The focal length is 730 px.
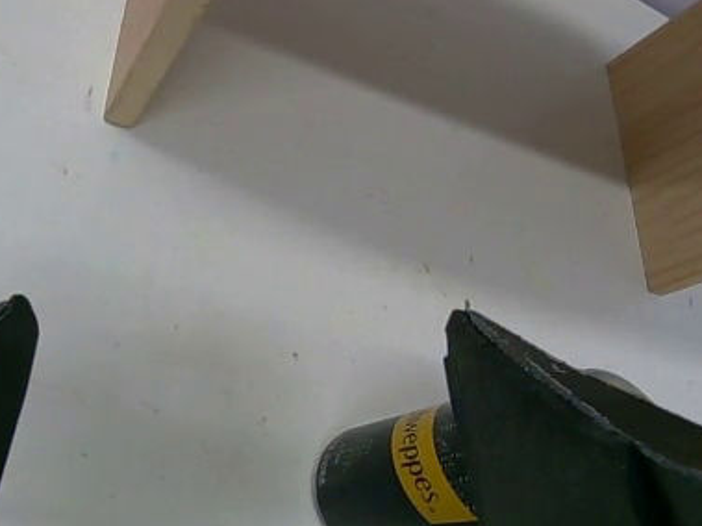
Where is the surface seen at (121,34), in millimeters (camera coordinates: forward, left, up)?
(352, 116, 116)

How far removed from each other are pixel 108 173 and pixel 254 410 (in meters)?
0.129

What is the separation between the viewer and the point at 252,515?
0.314 meters

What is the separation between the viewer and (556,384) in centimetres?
10.5

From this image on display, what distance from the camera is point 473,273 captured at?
1.431ft

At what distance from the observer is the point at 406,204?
1.397ft

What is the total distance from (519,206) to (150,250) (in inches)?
9.94

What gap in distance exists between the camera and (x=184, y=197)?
347 mm

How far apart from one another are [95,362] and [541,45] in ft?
1.364

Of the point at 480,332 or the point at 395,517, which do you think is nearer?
the point at 480,332

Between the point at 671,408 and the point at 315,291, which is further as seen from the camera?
the point at 671,408

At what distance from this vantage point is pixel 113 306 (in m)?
0.309

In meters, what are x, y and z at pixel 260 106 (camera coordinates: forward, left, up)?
(0.391, 0.050, 0.086)

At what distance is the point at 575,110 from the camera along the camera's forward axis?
55.1 cm

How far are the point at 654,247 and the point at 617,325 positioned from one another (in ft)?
0.234

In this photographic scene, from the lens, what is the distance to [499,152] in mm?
487

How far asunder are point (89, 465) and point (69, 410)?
0.024 m

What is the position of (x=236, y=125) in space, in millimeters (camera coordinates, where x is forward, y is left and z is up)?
(378, 61, 73)

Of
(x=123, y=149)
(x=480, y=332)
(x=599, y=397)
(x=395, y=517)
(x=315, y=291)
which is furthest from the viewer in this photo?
(x=315, y=291)

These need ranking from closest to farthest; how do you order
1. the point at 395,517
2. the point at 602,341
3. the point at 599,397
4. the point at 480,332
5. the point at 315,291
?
the point at 599,397 < the point at 480,332 < the point at 395,517 < the point at 315,291 < the point at 602,341

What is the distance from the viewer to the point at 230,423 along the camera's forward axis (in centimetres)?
32.2

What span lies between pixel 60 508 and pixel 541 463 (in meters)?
0.228

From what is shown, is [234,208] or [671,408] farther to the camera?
[671,408]
